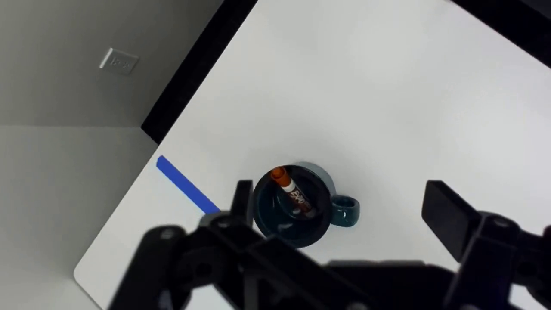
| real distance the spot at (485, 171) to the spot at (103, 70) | 98.3 cm. |
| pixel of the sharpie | (295, 194) |
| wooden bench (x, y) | Not in the image. |
